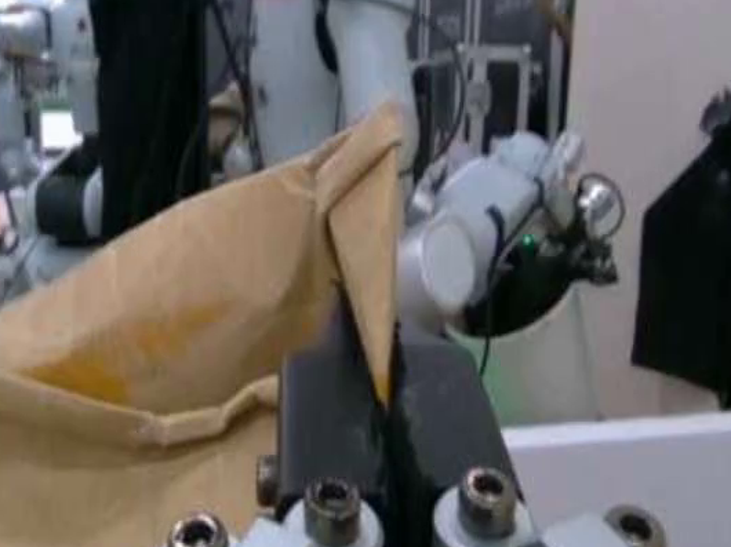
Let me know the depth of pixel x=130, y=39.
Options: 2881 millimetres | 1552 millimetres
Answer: 1552 millimetres
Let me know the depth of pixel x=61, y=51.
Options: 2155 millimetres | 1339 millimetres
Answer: 2155 millimetres
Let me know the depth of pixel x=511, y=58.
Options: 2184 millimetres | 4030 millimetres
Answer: 2184 millimetres
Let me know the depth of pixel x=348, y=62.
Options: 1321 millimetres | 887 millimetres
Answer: 887 millimetres
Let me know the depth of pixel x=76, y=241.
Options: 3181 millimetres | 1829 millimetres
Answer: 1829 millimetres
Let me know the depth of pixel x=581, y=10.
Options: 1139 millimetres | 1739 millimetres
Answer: 1739 millimetres
